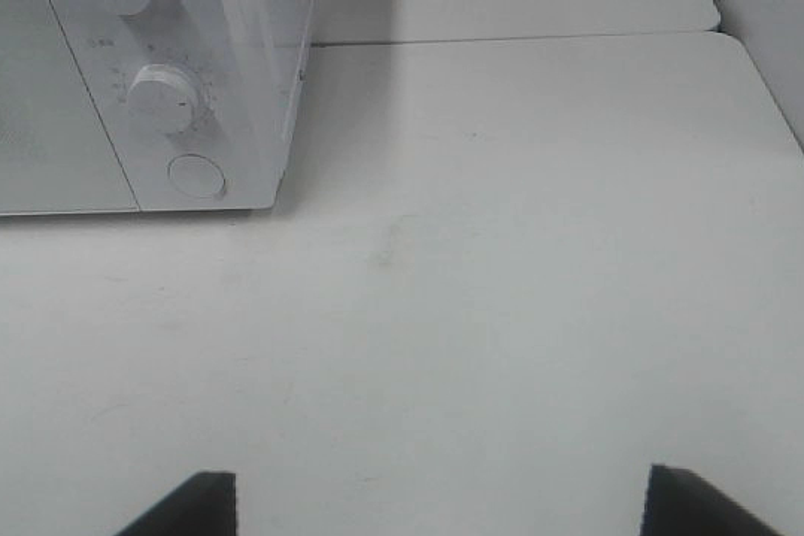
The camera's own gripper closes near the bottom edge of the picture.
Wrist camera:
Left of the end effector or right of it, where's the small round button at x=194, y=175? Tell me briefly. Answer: Left.
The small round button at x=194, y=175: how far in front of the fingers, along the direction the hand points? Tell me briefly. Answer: Around 39.9 centimetres to go.
